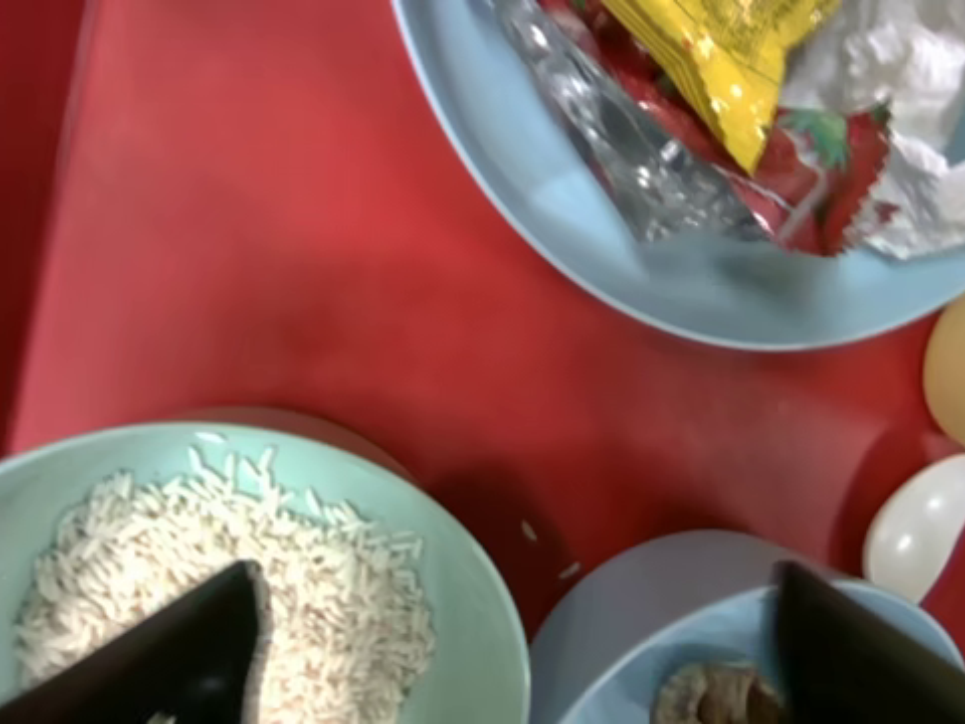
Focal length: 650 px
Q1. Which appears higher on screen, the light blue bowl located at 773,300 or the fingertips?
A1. The light blue bowl located at 773,300 is higher in the frame.

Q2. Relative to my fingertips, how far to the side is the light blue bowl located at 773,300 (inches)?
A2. Best guess: 2.5 in to the right.

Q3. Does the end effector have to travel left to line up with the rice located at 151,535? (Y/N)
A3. Y.

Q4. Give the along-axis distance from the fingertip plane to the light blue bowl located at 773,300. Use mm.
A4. Roughly 82 mm ahead of the tips.

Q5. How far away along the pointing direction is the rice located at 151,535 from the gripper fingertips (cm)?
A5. Something like 4.4 cm.

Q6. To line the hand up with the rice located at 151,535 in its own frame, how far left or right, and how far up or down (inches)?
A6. Move the gripper 3.3 in to the left and 1.1 in down.

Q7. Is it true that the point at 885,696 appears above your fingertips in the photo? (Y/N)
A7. N.

